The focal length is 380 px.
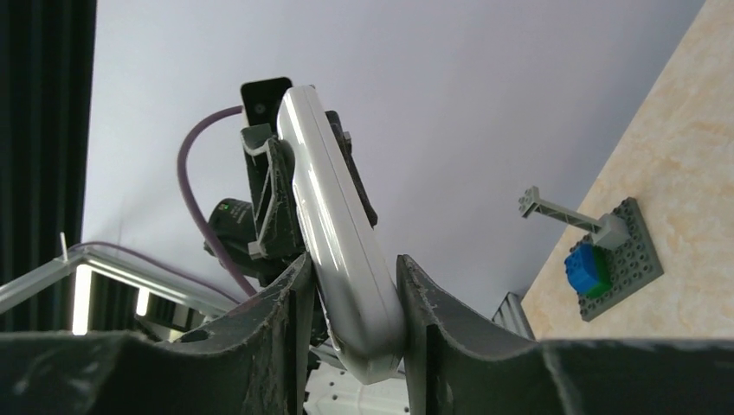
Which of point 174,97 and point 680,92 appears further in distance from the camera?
point 174,97

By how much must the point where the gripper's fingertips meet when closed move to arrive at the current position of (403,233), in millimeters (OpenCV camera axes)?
(77, 25, 598)

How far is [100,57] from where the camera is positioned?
0.696m

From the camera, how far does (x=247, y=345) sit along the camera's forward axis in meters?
0.064

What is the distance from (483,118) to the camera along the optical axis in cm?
64.8

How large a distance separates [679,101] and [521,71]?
219mm

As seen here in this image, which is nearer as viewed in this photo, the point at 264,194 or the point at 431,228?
the point at 264,194

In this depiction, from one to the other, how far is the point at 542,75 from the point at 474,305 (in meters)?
0.462

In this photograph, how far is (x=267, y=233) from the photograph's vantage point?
0.661ft

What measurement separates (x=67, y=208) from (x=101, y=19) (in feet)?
5.374

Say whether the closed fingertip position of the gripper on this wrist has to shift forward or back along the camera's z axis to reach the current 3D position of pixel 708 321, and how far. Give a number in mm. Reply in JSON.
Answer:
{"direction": "forward", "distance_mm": 199}

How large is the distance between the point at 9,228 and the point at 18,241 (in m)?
0.084

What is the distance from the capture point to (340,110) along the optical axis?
675mm

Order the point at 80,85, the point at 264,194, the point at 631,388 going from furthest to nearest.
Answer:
the point at 80,85 > the point at 264,194 > the point at 631,388

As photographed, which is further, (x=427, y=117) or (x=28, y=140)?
(x=28, y=140)

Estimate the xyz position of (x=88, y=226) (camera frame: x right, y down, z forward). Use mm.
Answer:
(-633, 36, 842)

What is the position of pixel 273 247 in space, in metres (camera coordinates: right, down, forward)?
(-0.054, 0.021, 0.213)

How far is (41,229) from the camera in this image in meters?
1.878

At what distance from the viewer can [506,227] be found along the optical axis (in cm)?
71.4

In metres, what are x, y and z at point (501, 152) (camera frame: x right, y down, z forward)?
(0.239, -0.102, 0.664)

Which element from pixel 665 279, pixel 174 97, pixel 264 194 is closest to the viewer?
pixel 264 194

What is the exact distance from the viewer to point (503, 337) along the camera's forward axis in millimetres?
72

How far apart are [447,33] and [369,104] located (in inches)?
6.79

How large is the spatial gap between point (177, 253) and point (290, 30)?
1.771 feet

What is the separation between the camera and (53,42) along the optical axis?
1527 millimetres

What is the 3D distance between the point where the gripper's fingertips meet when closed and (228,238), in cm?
20.5

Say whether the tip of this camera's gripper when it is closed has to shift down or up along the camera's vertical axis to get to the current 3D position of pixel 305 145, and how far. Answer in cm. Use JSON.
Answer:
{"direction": "up", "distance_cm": 4.6}
